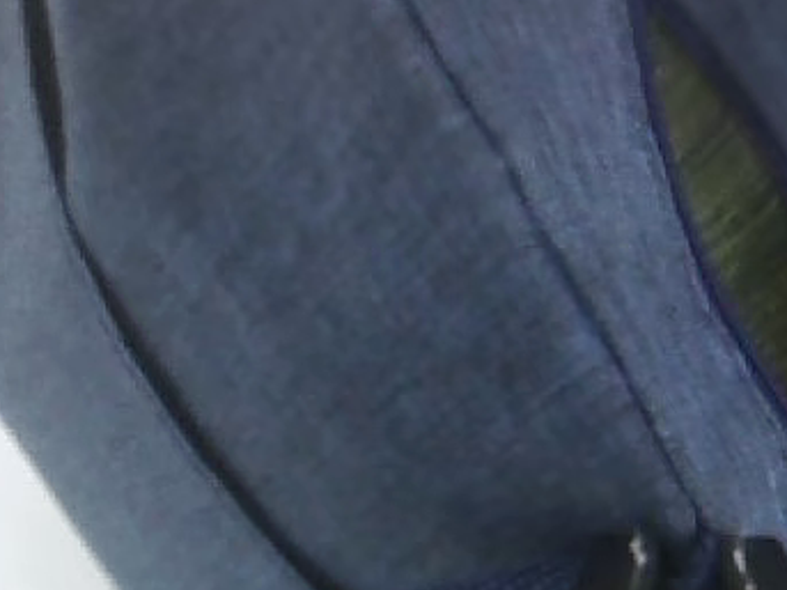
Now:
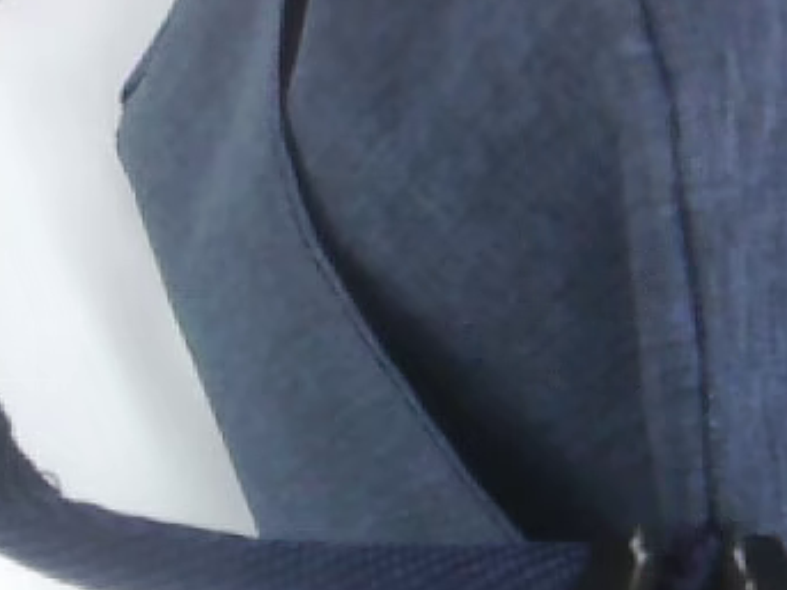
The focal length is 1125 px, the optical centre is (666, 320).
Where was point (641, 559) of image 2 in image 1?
on the gripper
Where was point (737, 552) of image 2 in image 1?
on the gripper
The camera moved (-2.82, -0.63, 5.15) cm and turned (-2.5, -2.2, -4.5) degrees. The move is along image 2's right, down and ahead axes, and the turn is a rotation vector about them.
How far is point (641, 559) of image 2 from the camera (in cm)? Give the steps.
In image 1: it moves with the camera, so can't triangulate
Depth ≈ 10.7 cm
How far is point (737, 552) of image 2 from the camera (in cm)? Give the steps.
In image 1: it moves with the camera, so can't triangulate
Depth ≈ 10.8 cm
